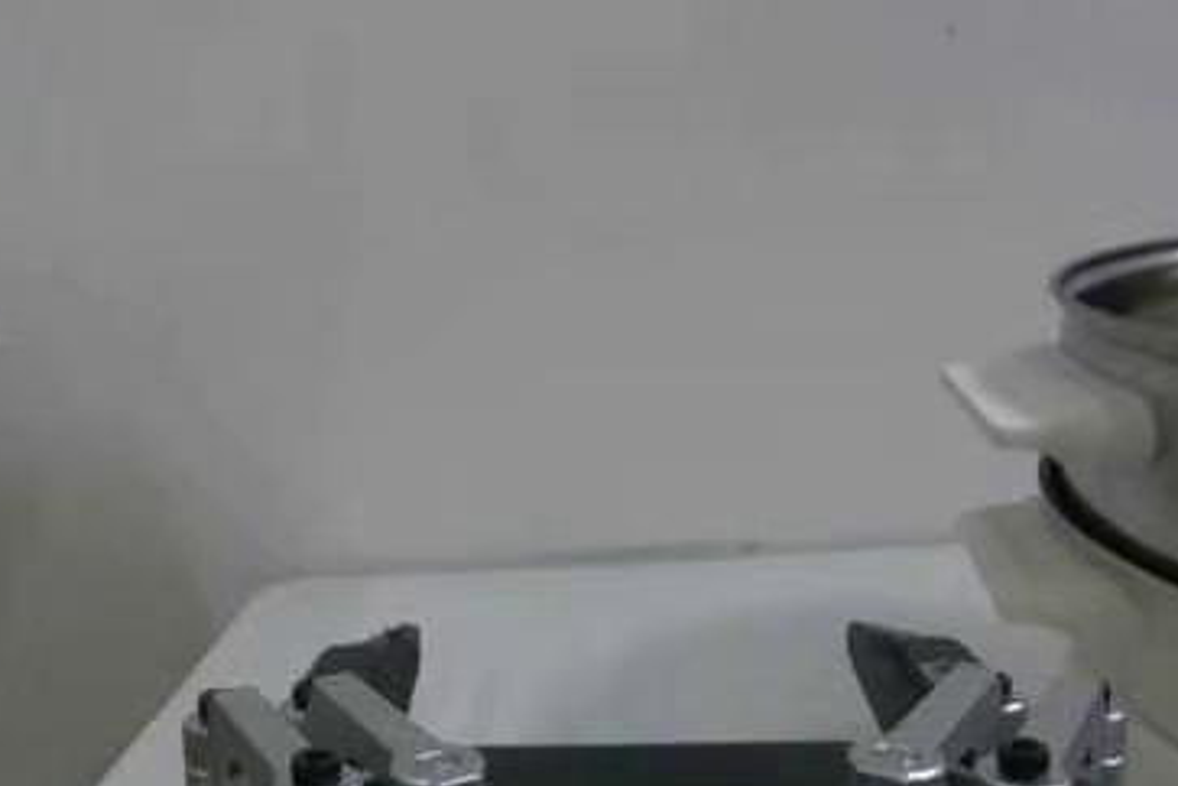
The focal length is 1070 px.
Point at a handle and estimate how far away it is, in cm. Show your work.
Location: (1043, 407)
Opposite edges: (962, 404), (1147, 404)
Apparent span = 1147 − 962 = 185 px
True span ≈ 5.3 cm
Distance from the camera = focal length × true span ÷ apparent span = 1070 × 5.3 ÷ 185 = 30.7 cm
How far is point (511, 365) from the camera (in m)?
0.70
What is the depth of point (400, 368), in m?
0.70
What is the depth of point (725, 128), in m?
0.65
